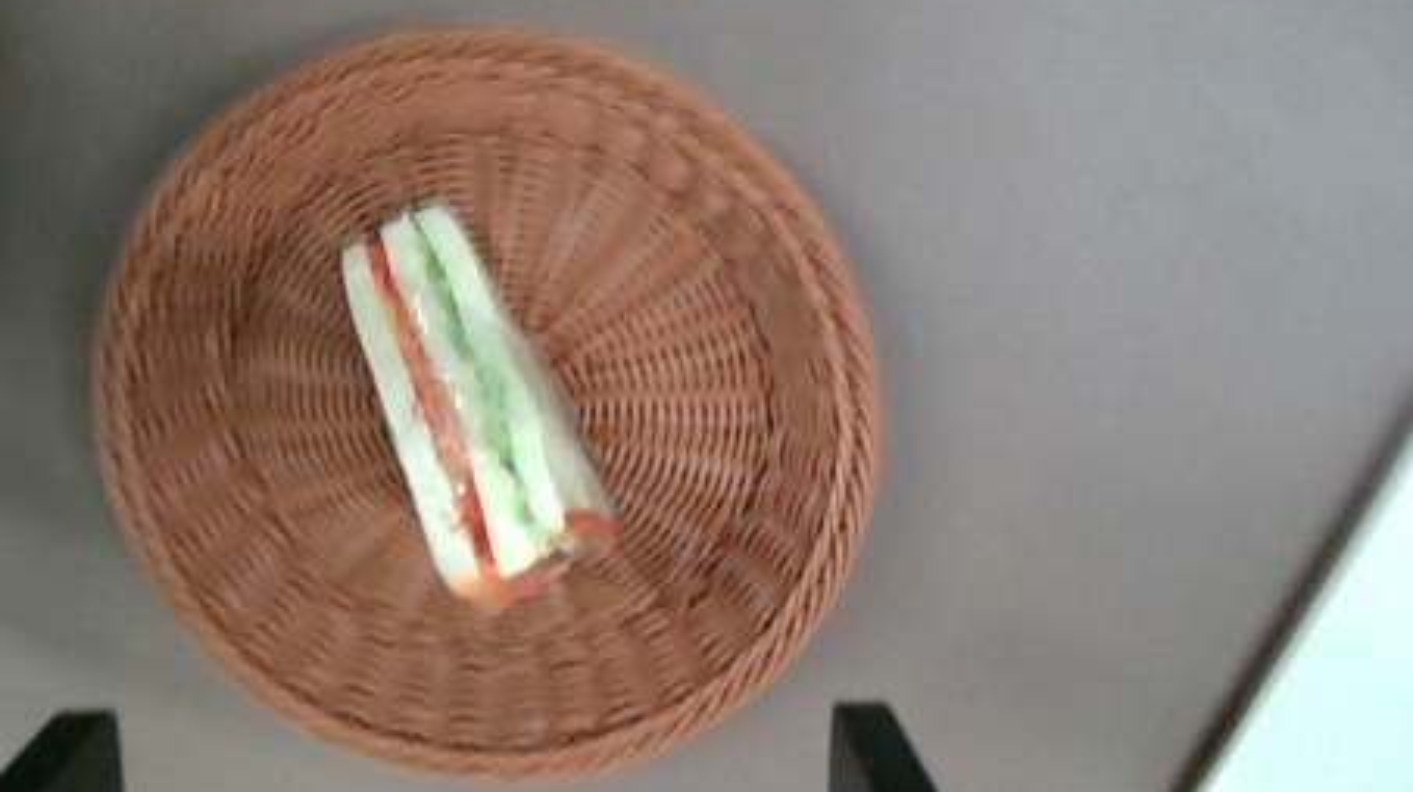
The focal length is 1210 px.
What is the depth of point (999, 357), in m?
0.486
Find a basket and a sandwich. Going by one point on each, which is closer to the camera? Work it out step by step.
Basket: at (251, 590), depth ≈ 49.6 cm
Sandwich: at (472, 406), depth ≈ 40.8 cm
Compare the depths: 40.8 < 49.6
Closer to the camera: sandwich
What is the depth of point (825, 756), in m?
0.531
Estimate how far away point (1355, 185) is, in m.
0.463
